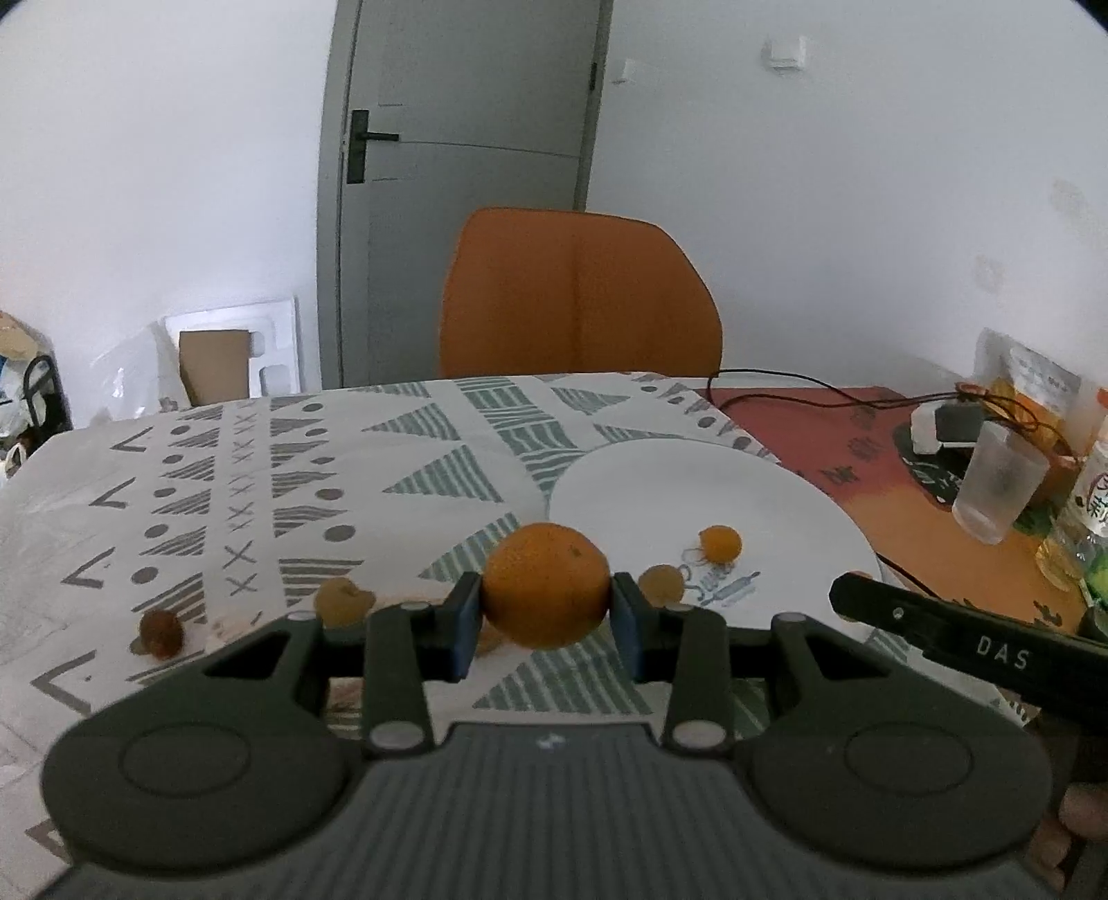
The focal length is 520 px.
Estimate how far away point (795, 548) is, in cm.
30.5
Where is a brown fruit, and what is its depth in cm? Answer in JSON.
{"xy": [159, 626], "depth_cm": 18.4}
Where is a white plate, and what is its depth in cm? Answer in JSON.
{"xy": [644, 501], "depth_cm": 32.8}
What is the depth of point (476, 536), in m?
0.30
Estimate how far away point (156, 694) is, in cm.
5.4
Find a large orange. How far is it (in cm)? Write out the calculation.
Location: (544, 586)
Edge pixels: (482, 583), (608, 588)
Apparent size = √((608 - 482)² + (588 - 583)²) = 126 px
Real size ≈ 3.4 cm
Depth = focal length × real size / apparent size = 520 × 3.4 / 126 = 14.0 cm
